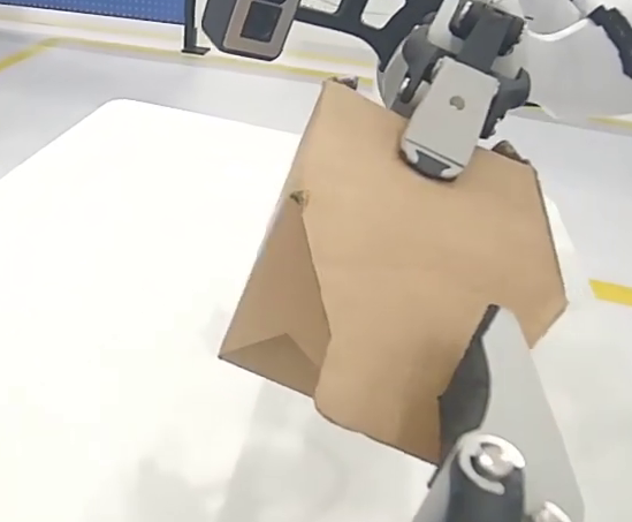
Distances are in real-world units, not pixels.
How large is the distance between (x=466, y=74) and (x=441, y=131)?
0.095 ft

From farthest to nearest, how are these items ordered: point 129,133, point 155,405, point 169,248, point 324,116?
point 129,133
point 169,248
point 155,405
point 324,116

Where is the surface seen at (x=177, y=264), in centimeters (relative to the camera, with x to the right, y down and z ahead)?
(-11.9, 0.3, 47.1)

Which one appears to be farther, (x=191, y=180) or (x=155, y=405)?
(x=191, y=180)

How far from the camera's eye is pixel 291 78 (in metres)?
2.943

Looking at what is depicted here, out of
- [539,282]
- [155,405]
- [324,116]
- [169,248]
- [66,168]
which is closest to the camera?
[539,282]

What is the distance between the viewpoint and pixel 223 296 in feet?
1.479

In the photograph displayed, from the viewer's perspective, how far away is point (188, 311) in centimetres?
42.5

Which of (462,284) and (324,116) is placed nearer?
(462,284)

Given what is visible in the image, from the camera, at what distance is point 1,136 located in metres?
1.889

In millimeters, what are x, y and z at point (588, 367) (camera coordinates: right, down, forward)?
(216, 85, 484)

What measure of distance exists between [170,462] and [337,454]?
10.5 cm

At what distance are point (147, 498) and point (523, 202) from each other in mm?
238

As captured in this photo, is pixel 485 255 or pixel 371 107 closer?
pixel 485 255

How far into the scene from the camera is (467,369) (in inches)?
4.56

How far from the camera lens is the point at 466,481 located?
85mm

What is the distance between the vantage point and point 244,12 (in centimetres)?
25.3

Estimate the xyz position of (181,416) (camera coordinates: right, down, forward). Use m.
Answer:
(-0.085, 0.100, 0.343)

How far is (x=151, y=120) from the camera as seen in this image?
71.4cm

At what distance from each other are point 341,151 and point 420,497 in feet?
0.798

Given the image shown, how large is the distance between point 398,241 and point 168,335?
0.919 feet

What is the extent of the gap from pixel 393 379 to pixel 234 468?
22.0cm

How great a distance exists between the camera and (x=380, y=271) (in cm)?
15.0
